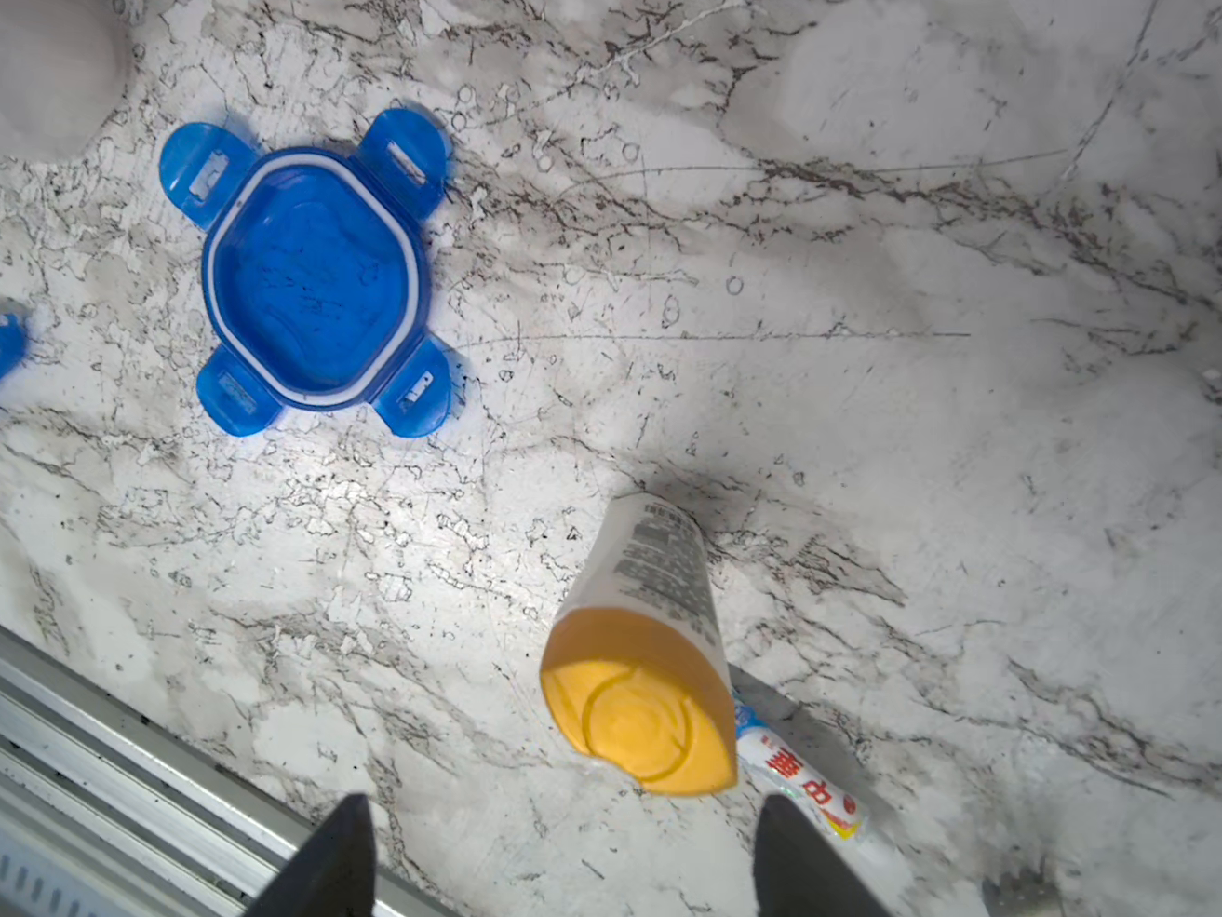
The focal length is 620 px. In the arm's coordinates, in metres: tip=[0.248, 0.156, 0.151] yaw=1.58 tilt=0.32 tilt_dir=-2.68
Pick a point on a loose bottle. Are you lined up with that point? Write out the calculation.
Loose bottle: at (640, 676)
Spot straight below the gripper: (591, 746)
Gap right in the picture ≈ 0.009 m
Gap up in the picture ≈ 0.014 m
Picture right, in the arm's axes = (cos(yaw), sin(yaw)) = (cos(1.58), sin(1.58)) = (-0.009, 1.000)
Picture up, in the arm's axes = (-sin(yaw), cos(yaw)) = (-1.000, -0.009)
Move = gap right * picture right + gap up * picture up = 0.009 * (-0.009, 1.000) + 0.014 * (-1.000, -0.009) = (-0.014, 0.009) m
New position = tip + move = (0.248, 0.156) + (-0.014, 0.009) = (0.234, 0.165) m
Length of the move = sqrt((-0.014)^2 + 0.009^2) = 0.017 m
Lined up (within 0.02 m)? 0.017 < 0.02, so yes
